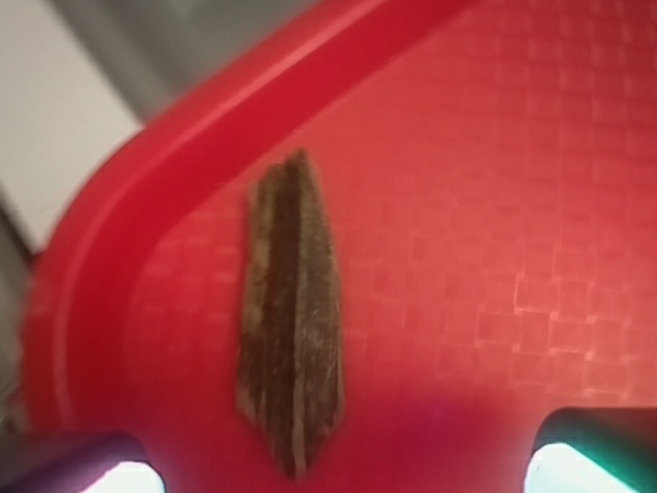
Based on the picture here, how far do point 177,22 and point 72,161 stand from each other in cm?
5.2

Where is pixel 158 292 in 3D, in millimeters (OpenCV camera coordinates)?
(-42, 11, 117)

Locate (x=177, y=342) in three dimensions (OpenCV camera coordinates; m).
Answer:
(-0.037, 0.023, 0.114)

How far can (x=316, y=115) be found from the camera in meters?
0.123

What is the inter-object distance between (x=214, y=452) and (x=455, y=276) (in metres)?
0.070

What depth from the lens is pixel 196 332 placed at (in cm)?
11.4

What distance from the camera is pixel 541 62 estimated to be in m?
0.123

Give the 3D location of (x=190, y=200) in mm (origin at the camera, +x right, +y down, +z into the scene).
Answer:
(-34, -12, 118)

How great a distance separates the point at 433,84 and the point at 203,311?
81 mm

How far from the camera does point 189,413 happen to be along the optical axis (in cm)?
10.9

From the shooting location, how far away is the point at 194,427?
109mm

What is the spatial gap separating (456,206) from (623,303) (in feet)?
0.148

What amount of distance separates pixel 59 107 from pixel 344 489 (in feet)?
0.442

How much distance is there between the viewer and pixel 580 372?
0.345ft

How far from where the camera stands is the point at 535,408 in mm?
104

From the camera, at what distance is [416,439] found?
105 mm

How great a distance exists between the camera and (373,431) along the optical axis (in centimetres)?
10.6
